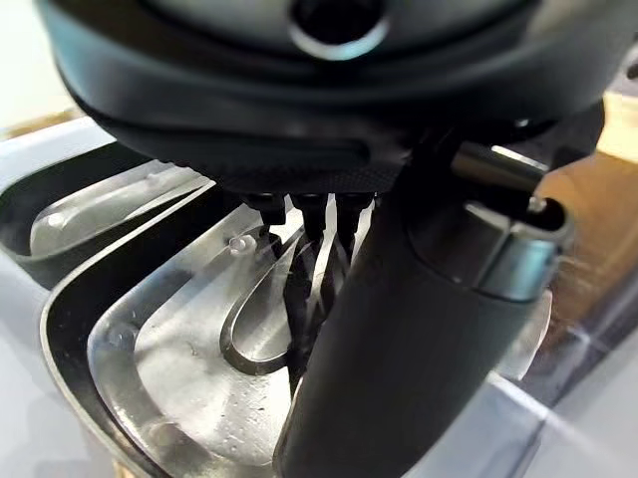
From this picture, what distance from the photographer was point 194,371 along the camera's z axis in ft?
0.52

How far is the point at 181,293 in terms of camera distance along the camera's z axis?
17.2 centimetres

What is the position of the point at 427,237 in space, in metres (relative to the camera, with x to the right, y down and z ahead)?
(0.019, -0.003, 0.062)

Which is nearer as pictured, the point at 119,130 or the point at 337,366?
the point at 119,130

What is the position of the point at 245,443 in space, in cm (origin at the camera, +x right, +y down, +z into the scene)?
(-4.2, 9.1, 14.5)

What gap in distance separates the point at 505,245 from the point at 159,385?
0.551 feet

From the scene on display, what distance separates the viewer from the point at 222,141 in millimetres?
63

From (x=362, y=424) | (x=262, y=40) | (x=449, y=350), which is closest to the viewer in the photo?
(x=262, y=40)

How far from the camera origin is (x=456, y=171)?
0.193 ft

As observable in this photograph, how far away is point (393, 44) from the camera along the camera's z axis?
0.143ft

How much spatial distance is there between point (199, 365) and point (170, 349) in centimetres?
1.8

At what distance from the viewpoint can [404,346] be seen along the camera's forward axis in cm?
7.2

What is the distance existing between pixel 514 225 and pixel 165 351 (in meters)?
0.17

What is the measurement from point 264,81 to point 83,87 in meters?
0.03

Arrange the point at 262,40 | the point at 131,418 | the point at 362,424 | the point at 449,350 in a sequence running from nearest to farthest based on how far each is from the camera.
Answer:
the point at 262,40 < the point at 449,350 < the point at 362,424 < the point at 131,418

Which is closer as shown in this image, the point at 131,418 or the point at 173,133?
the point at 173,133

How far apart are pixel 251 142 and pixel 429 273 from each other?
45 mm

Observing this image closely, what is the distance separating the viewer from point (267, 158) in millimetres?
67

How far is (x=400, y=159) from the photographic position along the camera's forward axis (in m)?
0.07

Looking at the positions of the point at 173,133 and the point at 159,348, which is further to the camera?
the point at 159,348

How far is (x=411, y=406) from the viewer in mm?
80

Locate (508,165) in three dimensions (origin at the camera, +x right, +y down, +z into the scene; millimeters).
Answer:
(32, -16, 56)
